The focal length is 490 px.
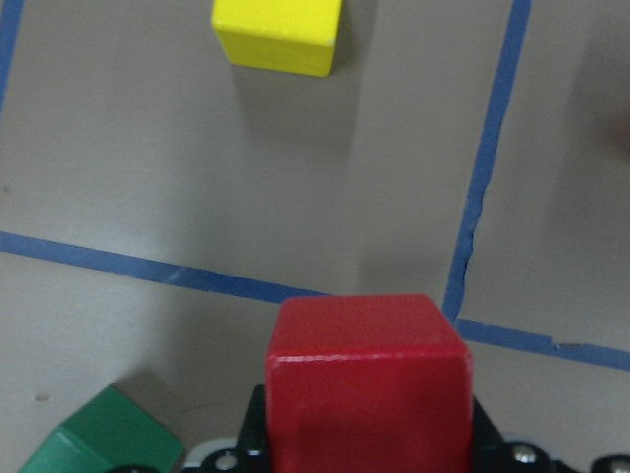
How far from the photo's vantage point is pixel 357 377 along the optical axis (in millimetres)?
118

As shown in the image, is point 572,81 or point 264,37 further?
point 572,81

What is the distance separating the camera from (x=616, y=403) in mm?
246

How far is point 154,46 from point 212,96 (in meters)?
0.037

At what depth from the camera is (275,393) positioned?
0.121 m

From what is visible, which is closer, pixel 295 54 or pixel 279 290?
pixel 295 54

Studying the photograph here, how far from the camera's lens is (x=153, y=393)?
0.243 m

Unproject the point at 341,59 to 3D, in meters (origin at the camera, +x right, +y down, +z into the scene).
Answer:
(0.013, -0.087, 0.238)

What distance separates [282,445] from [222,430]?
0.134 metres

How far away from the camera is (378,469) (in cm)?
12.1

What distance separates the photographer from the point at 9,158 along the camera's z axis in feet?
0.783

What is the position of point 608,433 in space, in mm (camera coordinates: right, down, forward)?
(151, 101, 247)

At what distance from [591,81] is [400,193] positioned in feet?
0.364

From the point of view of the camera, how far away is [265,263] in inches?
9.52

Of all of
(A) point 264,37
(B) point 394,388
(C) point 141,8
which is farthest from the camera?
(C) point 141,8

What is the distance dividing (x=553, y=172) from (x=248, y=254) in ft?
0.518

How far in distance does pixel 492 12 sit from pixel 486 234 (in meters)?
0.110

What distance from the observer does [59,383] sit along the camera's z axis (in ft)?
0.796

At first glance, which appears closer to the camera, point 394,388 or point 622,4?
point 394,388

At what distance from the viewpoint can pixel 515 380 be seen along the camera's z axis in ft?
0.804

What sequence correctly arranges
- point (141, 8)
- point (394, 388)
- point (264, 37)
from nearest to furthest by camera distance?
1. point (394, 388)
2. point (264, 37)
3. point (141, 8)

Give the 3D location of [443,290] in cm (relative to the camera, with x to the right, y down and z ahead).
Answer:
(6.4, 2.7, 24.3)
